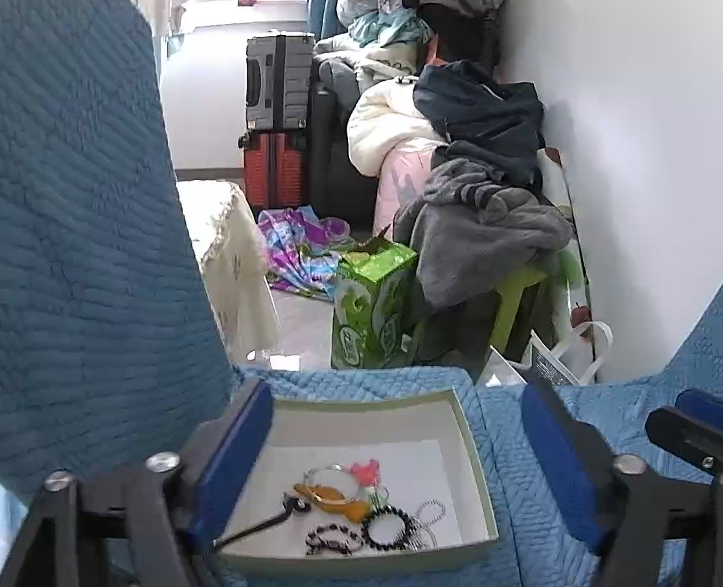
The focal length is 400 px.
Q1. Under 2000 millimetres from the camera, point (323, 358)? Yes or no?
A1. Yes

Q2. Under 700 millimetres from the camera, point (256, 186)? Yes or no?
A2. No

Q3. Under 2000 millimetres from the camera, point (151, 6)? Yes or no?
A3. Yes

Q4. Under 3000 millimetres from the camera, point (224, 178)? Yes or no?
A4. Yes

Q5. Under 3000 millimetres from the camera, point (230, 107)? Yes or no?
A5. Yes

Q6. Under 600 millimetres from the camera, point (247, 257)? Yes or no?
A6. No

